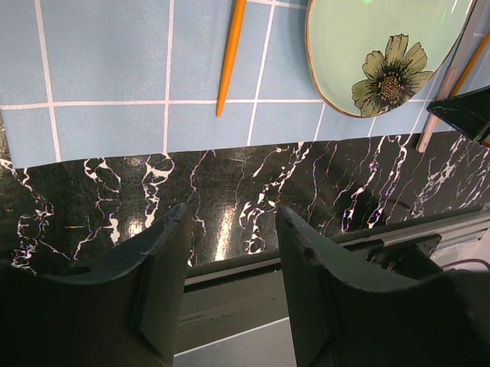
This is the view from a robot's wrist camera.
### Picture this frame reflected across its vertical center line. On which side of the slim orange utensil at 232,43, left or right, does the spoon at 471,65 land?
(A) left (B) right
(A)

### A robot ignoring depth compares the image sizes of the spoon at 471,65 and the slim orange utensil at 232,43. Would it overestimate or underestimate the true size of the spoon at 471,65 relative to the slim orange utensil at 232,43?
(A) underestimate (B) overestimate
(A)

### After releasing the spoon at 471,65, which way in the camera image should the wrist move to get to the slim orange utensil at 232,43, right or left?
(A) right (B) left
(B)

